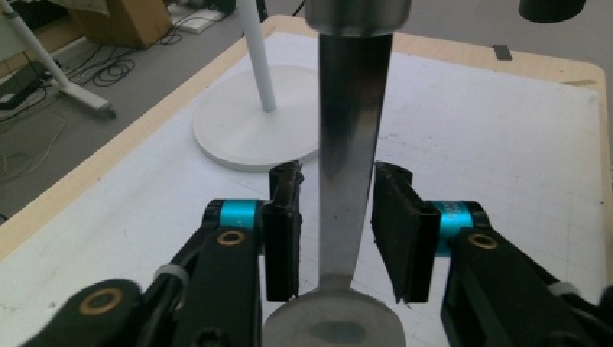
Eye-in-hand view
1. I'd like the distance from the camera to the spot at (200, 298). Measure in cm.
5.4 centimetres.
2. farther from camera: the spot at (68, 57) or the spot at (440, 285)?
The spot at (68, 57).
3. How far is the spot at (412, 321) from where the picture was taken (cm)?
24.6 centimetres.
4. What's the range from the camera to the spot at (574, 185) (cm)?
31.5 centimetres.
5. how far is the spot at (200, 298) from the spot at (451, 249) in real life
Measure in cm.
5.8 centimetres.
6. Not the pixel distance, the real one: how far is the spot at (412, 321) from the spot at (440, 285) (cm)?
3.9 centimetres.
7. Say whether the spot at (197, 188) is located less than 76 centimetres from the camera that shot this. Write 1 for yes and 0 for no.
1
